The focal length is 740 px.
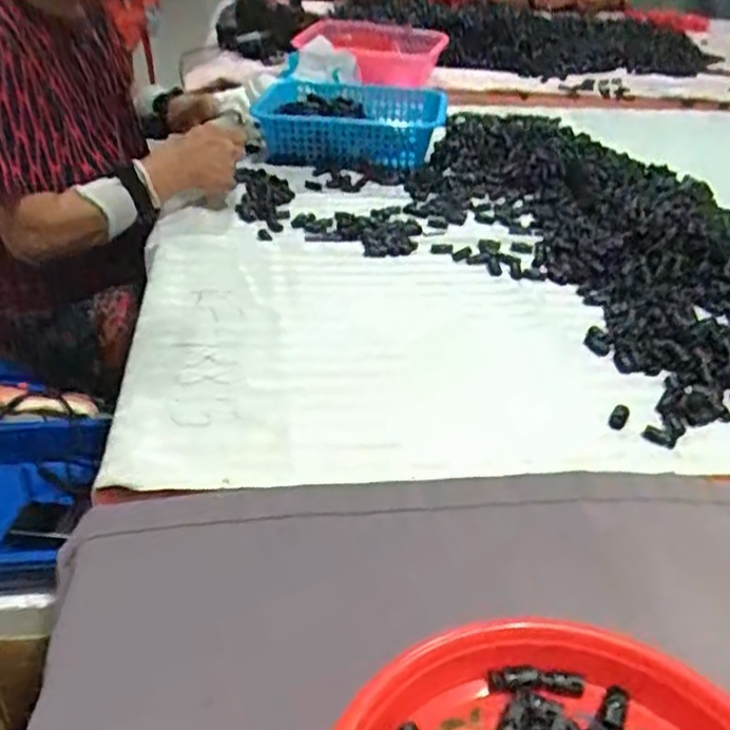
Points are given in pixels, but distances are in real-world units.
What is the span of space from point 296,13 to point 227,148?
1266 mm

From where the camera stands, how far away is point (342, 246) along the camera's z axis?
3.051 ft

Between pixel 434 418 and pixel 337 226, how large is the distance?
42.7 centimetres

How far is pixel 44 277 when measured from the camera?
3.238 feet

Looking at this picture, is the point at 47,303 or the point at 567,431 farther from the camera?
the point at 47,303

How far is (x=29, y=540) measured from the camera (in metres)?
0.851

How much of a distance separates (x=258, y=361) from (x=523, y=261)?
37.6 centimetres

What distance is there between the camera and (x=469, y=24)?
1.783 m

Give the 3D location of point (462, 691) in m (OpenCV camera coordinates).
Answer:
(0.058, 0.194, 0.440)

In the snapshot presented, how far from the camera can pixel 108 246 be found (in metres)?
0.933

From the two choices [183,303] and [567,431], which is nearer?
[567,431]

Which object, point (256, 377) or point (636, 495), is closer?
point (636, 495)

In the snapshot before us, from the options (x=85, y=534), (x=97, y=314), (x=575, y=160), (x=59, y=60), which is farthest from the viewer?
(x=575, y=160)

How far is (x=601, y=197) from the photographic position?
1.000m

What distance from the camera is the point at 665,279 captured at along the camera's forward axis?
83.6 cm

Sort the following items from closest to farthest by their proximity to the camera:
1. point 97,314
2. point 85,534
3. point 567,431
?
1. point 85,534
2. point 567,431
3. point 97,314

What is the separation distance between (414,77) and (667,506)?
129.8 cm

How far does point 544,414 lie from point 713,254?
38.4 centimetres

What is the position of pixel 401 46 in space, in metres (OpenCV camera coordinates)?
(0.078, -0.680, 1.578)

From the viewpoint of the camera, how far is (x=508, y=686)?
0.431 metres

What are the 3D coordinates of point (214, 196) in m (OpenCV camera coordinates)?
(-0.209, -0.234, 1.025)

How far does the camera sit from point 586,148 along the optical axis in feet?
3.780

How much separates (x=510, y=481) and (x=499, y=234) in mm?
485
